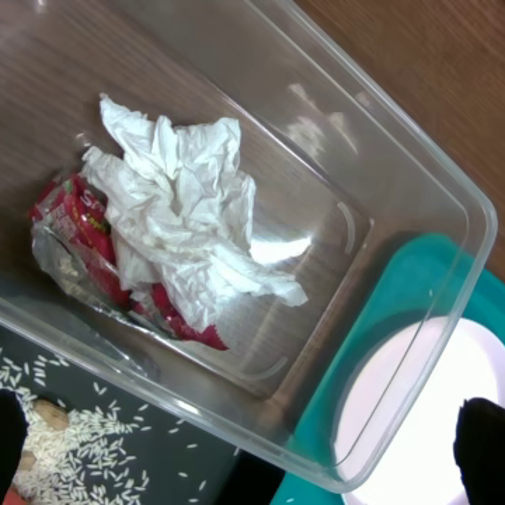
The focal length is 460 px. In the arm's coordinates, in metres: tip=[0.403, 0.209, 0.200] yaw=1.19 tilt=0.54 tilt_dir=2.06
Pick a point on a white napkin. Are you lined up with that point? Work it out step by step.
White napkin: pixel (178, 191)
Spot straight below the gripper: (125, 299)
Error right in the picture ≈ 0.030 m
Error up in the picture ≈ 0.063 m
Picture right, in the arm's axes = (cos(yaw), sin(yaw)) = (cos(1.19), sin(1.19)) = (0.372, 0.928)
Picture up, in the arm's axes = (-sin(yaw), cos(yaw)) = (-0.928, 0.372)
Move = error right × picture right + error up × picture up = 0.030 × (0.372, 0.928) + 0.063 × (-0.928, 0.372) = (-0.047, 0.051) m
New position = tip + move = (0.403, 0.209) + (-0.047, 0.051) = (0.356, 0.260) m
Distance to move = √((-0.047)² + 0.051²) = 0.069 m
Lined up (within 0.02 m)? 0.069 ≥ 0.02, so no
